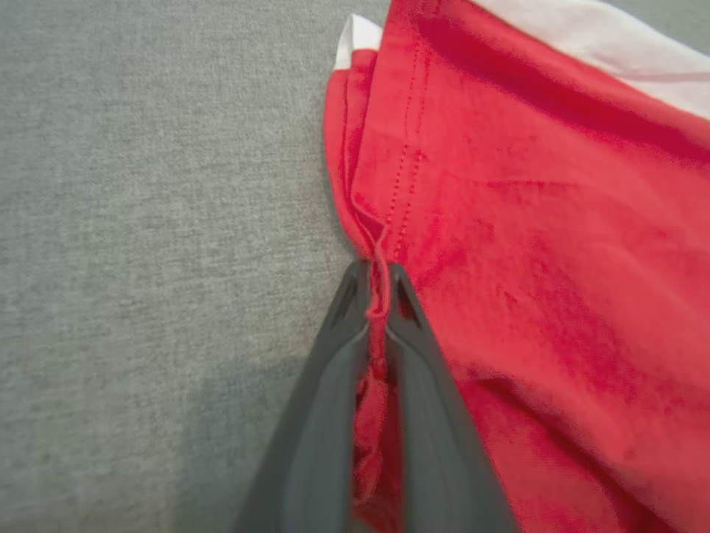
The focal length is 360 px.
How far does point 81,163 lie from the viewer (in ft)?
0.32

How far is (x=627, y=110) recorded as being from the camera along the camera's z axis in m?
0.11

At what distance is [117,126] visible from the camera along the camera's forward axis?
10.3cm

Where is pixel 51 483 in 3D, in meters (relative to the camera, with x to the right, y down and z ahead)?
(-0.062, 0.044, 0.073)

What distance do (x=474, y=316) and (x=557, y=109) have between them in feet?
0.27

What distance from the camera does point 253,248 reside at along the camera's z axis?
9.6 centimetres

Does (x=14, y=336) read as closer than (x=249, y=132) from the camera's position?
Yes

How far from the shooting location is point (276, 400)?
0.08 meters

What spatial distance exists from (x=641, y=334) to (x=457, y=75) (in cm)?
9.8

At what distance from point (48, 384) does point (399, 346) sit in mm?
76

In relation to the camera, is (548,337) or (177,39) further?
(177,39)

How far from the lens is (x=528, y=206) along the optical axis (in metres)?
0.10

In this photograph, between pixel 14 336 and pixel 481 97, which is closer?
pixel 14 336

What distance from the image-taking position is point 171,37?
0.393ft

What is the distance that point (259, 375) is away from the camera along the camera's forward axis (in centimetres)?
8.6

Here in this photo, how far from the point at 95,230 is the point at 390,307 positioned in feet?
0.25

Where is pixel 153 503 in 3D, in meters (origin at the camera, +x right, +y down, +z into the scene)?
(-0.042, 0.049, 0.075)

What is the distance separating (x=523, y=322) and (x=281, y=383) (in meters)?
0.06

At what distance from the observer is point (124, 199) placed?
9.5 cm

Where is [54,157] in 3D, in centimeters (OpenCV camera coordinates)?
(-8.2, -3.0, 9.7)

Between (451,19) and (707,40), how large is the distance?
186mm
